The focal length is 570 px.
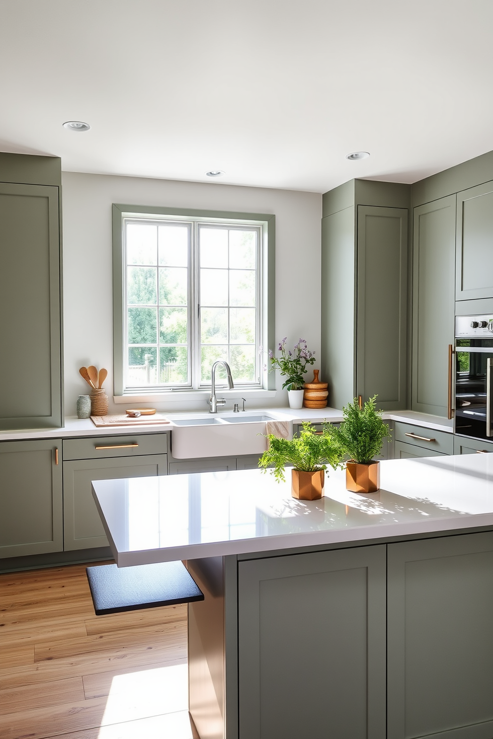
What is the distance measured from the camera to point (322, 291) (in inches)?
190

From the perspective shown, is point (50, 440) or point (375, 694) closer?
point (375, 694)

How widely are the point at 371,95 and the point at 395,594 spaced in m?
2.28

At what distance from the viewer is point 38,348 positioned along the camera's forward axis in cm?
367

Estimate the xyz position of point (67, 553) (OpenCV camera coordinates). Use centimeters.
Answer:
(-116, 119, 372)

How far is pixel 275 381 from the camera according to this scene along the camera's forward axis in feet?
15.5

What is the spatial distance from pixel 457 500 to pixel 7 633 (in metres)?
2.29

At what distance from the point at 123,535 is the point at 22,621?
6.21 feet

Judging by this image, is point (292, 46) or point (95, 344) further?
point (95, 344)

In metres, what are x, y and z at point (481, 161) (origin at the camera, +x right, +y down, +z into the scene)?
(1.50, -1.33, 3.66)

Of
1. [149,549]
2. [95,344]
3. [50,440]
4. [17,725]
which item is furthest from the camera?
[95,344]

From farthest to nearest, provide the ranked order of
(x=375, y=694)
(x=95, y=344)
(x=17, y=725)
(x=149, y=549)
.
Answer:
(x=95, y=344)
(x=17, y=725)
(x=375, y=694)
(x=149, y=549)

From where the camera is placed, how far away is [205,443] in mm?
3791

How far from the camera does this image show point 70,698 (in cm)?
230

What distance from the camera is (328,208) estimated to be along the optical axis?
468 cm

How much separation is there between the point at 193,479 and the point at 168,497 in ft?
0.86

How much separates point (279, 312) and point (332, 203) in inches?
38.2

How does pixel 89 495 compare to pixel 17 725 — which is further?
pixel 89 495

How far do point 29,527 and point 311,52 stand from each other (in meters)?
3.04

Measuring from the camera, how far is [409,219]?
4.43 meters

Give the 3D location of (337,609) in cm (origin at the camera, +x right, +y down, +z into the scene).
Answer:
(26, 70, 166)

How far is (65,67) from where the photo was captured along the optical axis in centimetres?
249

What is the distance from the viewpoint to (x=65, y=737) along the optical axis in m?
2.07
